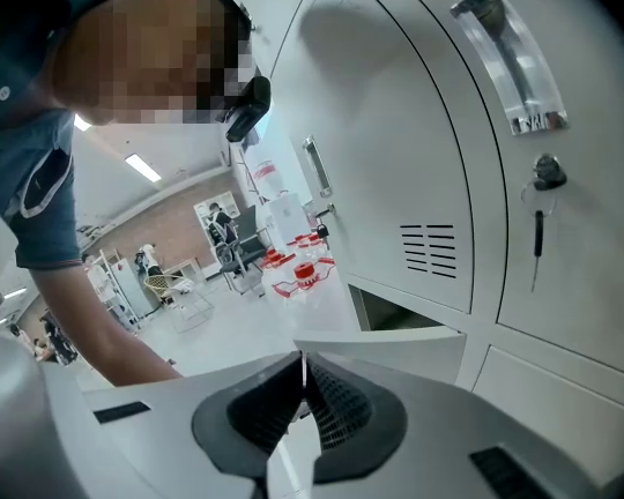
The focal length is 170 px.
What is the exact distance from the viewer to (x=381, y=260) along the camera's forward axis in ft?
0.828

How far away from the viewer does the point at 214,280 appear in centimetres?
401.2

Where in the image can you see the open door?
(393, 343)

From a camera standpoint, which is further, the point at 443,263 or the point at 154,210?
the point at 154,210

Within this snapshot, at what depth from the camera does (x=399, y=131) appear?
149 millimetres

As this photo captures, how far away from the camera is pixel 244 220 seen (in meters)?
2.157

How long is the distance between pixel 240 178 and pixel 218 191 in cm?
80.8

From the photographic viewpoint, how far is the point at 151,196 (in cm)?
352.4

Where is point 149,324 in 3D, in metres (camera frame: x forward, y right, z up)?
(2.540, -3.302, -1.459)

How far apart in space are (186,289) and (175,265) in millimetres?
3190

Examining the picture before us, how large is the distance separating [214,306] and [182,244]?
9.822 feet

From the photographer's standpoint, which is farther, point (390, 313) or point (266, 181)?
point (266, 181)

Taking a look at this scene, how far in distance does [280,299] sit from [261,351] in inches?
30.99

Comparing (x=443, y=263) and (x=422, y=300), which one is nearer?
(x=443, y=263)

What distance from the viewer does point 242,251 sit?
1903mm

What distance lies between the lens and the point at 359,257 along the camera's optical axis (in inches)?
11.82

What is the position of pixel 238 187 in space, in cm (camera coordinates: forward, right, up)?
(450.8, -200.5, 173.9)

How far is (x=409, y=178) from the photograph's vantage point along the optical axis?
0.164 metres
